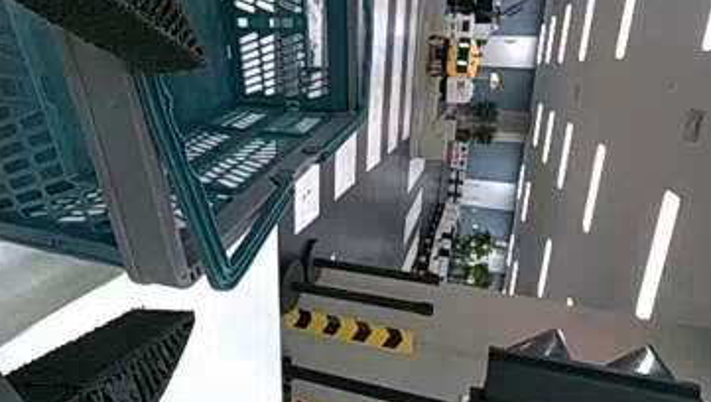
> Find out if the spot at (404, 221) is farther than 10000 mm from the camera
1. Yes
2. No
2.
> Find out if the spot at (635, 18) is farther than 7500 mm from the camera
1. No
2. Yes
1.
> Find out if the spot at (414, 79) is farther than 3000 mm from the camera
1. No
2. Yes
2.
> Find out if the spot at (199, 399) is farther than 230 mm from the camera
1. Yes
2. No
1.
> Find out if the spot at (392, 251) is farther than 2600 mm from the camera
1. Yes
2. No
1.
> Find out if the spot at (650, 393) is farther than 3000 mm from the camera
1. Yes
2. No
2.
